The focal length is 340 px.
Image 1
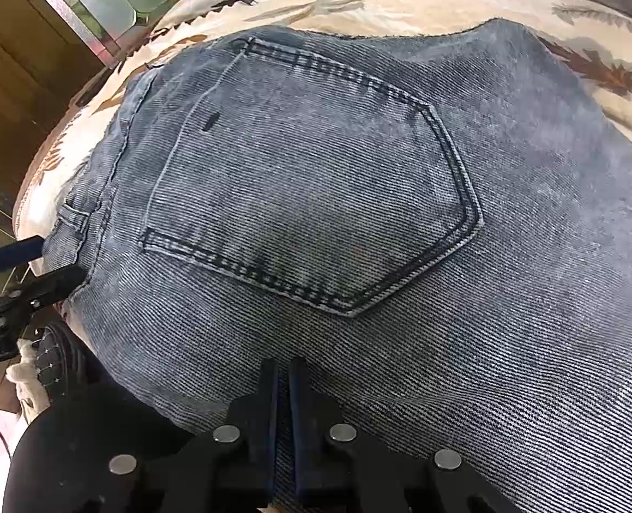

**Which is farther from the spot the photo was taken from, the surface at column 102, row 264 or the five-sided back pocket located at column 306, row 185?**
The surface at column 102, row 264.

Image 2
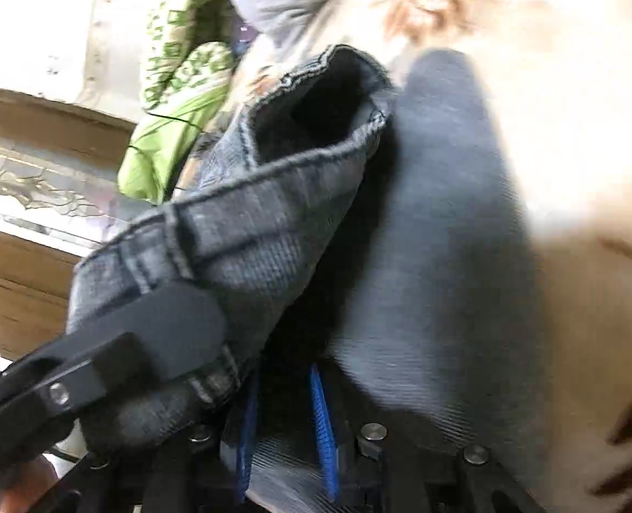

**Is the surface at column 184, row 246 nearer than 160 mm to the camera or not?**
Yes.

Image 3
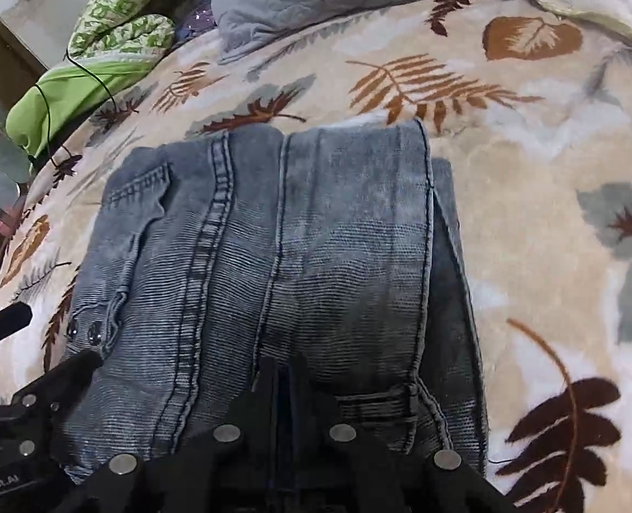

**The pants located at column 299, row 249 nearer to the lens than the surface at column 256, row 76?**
Yes.

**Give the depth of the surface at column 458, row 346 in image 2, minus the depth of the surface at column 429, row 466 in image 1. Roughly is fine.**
41 mm.

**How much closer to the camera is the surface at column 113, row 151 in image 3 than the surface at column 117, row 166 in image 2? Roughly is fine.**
684 mm.

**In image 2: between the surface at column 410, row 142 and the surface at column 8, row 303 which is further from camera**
The surface at column 8, row 303.

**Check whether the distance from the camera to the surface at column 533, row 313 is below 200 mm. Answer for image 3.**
Yes.

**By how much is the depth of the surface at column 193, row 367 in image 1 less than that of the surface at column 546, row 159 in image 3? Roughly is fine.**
48 mm.

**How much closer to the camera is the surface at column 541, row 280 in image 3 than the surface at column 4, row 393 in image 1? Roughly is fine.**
417 mm.

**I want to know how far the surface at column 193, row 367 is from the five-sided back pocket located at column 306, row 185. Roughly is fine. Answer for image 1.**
84 mm.

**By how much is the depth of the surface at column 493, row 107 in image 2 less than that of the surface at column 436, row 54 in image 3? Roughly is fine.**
159 mm.

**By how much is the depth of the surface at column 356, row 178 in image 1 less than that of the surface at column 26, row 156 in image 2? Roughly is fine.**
767 mm.

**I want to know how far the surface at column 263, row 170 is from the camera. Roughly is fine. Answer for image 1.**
134 mm.

